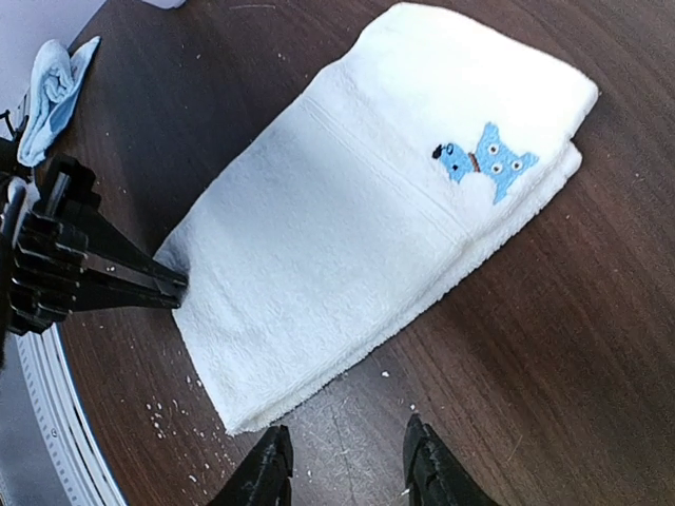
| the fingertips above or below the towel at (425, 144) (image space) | below |
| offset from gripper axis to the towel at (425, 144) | 3.8 cm right, 6.7 cm up |
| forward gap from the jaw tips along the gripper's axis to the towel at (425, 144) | 11.1 cm |
